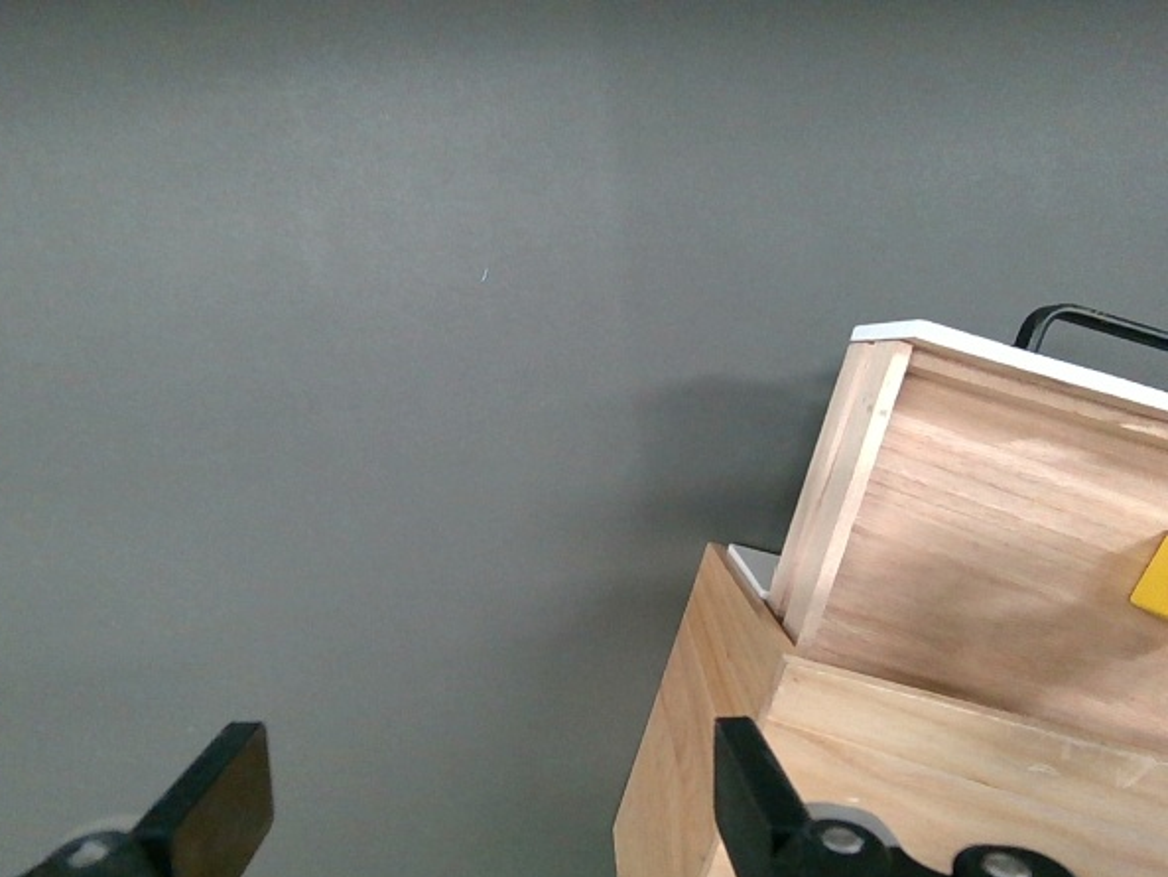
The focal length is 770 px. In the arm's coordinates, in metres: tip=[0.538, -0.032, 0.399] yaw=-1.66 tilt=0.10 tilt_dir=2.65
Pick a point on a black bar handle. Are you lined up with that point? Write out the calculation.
Black bar handle: at (1082, 316)
Spot straight below the gripper: (552, 465)
Error right in the picture ≈ 0.287 m
Error up in the picture ≈ 0.099 m
Picture right, in the arm's axes = (cos(yaw), sin(yaw)) = (cos(-1.66), sin(-1.66)) = (-0.089, -0.996)
Picture up, in the arm's axes = (-sin(yaw), cos(yaw)) = (0.996, -0.089)
Move = error right · picture right + error up · picture up = 0.287 · (-0.089, -0.996) + 0.099 · (0.996, -0.089) = (0.073, -0.295) m
New position = tip + move = (0.538, -0.032) + (0.073, -0.295) = (0.611, -0.327) m
Distance to move = √(0.073² + (-0.295)²) = 0.304 m
Lined up (within 0.02 m)? 0.304 ≥ 0.02, so no
